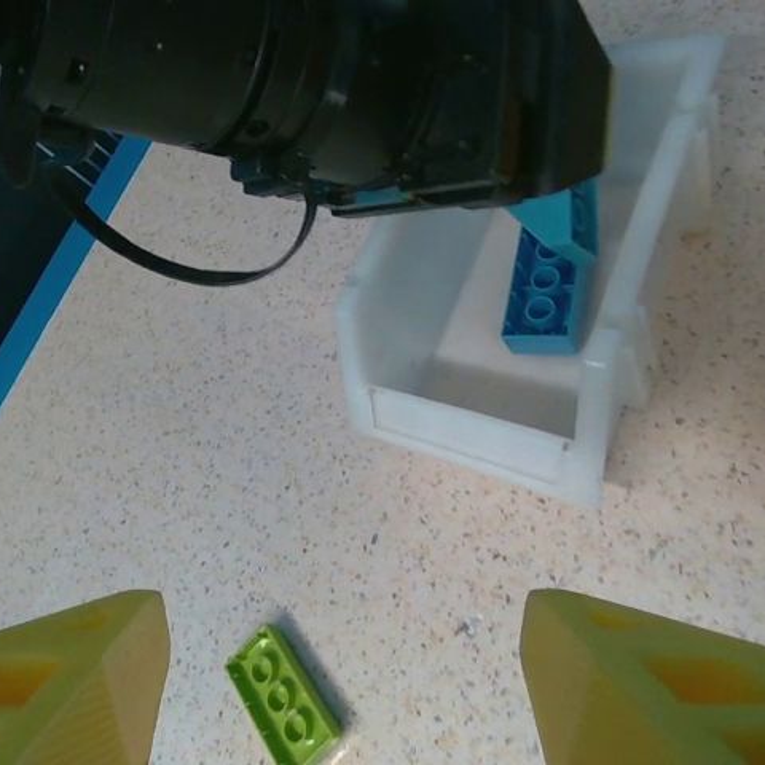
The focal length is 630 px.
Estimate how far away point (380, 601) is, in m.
0.30
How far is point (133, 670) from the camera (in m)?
0.08
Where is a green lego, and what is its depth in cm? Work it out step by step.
Pixel: (282, 710)
Edges: (250, 718), (311, 682)
Size in the image = √((311 − 250)² + (718 − 682)²) = 71 px
Physical size ≈ 3.5 cm
Distance = focal length × physical size ÷ size in the image = 630 × 3.5 ÷ 71 = 31.1 cm
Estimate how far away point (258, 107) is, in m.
0.15
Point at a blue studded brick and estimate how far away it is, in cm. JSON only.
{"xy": [547, 297], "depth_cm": 28.5}
